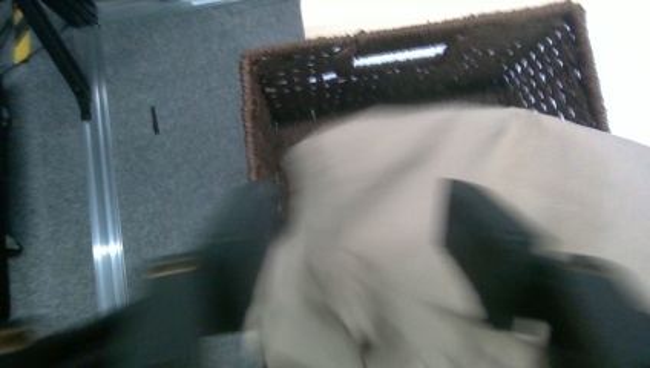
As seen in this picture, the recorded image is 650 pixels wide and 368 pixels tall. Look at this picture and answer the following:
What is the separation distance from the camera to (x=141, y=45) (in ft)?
3.463

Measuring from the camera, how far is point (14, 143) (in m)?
1.002

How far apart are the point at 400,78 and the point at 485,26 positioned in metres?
0.089

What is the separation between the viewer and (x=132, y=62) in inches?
41.22

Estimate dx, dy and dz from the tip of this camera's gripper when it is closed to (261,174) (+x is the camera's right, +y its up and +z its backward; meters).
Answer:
(-0.057, 0.015, -0.133)

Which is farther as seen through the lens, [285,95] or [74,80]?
[74,80]

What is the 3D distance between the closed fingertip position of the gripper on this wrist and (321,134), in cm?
22.8

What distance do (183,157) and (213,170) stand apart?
104 mm

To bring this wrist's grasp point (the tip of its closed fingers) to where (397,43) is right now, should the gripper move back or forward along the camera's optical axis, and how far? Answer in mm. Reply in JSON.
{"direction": "forward", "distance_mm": 148}

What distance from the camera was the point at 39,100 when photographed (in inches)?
40.20

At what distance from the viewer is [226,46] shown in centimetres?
105.3

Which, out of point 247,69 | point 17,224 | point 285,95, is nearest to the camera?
point 247,69

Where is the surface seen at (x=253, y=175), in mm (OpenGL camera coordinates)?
(-50, 6, -231)

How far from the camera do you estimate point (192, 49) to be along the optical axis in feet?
3.458

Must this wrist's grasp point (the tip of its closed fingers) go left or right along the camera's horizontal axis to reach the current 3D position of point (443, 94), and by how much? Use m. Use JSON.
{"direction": "right", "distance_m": 0.118}

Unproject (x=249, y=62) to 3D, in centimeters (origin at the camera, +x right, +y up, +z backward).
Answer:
(-5.6, 9.0, -24.6)

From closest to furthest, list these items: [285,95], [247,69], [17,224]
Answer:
[247,69]
[285,95]
[17,224]

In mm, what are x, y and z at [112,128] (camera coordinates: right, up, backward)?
(-652, 173, -1013)

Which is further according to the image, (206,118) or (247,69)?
(206,118)

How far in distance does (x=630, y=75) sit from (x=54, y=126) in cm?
133.3

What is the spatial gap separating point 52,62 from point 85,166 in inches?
14.29

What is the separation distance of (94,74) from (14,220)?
49.1 centimetres

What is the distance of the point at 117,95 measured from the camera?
102.9cm

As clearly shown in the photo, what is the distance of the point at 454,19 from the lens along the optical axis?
9.82 inches

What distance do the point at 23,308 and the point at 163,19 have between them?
3.136 feet

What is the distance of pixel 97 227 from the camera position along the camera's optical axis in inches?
38.02
